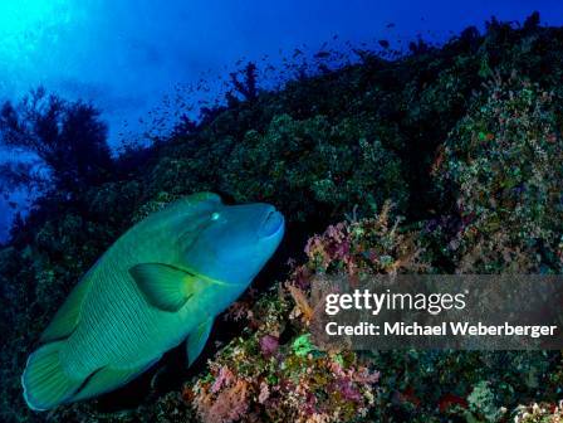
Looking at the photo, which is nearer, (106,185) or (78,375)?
(78,375)

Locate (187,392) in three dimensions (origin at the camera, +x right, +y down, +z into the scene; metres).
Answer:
(-0.71, 1.36, 3.37)

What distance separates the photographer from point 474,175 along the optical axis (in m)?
3.67

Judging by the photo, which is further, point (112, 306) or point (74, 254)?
point (74, 254)

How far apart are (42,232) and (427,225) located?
5138 mm

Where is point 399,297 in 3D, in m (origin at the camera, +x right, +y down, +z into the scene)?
(0.84, 0.62, 3.37)

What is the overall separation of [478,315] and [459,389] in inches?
21.5

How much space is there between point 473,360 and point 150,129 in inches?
481

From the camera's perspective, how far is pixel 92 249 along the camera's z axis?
562cm

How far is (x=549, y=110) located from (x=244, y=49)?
7773 centimetres

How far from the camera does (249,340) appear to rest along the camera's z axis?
3.37 meters

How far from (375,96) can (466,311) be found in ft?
11.7

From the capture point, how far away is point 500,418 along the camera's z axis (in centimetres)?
273

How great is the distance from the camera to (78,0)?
2777 inches

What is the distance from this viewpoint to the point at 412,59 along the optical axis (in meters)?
7.11

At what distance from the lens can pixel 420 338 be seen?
3.25 meters

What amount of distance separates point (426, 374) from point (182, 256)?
7.22ft

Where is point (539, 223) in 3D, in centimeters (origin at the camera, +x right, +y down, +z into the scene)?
(180, 9, 340)

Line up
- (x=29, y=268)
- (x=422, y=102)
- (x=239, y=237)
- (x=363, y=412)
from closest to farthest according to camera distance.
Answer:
(x=239, y=237)
(x=363, y=412)
(x=422, y=102)
(x=29, y=268)

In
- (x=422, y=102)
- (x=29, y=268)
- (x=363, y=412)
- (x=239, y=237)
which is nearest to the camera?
(x=239, y=237)

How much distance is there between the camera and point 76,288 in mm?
1734

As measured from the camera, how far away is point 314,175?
4643 mm
